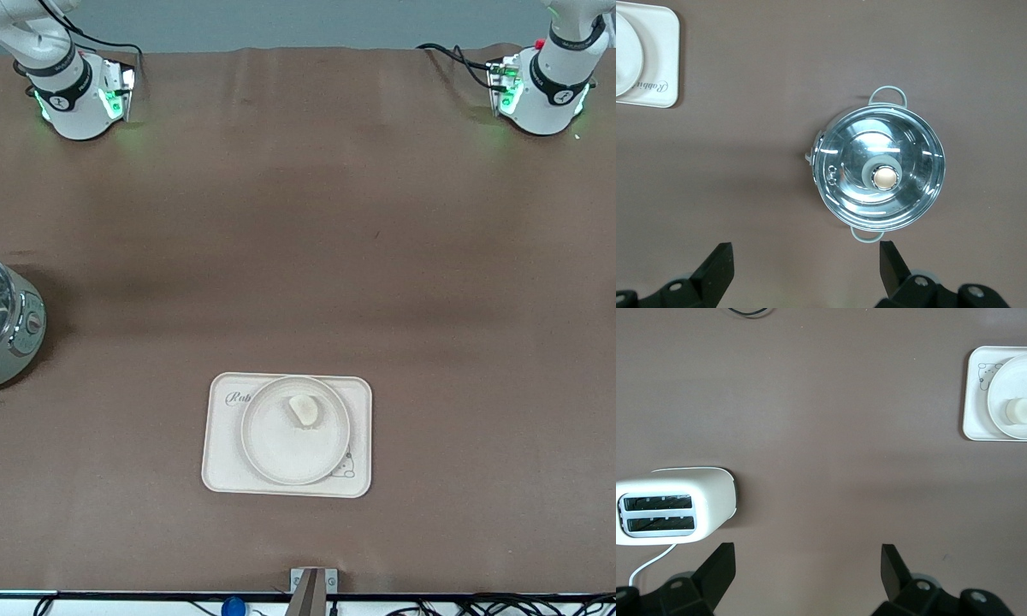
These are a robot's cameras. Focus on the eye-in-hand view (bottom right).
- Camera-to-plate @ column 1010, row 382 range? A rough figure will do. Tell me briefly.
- About 59 centimetres from the camera.
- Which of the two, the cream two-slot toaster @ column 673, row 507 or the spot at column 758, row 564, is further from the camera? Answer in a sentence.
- That would be the spot at column 758, row 564.
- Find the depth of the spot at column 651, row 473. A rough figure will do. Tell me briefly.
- Roughly 56 centimetres.
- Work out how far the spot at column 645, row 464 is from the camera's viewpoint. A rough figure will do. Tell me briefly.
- Approximately 61 centimetres.
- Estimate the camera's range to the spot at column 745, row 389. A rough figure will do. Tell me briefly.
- 59 centimetres from the camera.
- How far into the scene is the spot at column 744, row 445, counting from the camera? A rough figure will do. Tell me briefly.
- 61 centimetres from the camera.
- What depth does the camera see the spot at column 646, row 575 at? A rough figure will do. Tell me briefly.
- Close to 65 centimetres.
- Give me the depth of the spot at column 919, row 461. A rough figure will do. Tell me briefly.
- 62 centimetres, roughly.
